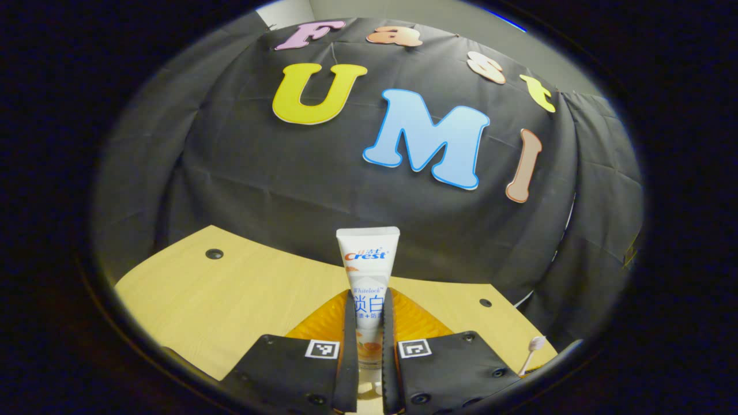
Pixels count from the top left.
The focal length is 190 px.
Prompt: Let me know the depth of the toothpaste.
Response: It's roughly 10.8 cm from the lens.

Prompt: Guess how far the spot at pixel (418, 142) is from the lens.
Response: Somewhere near 51.4 cm.

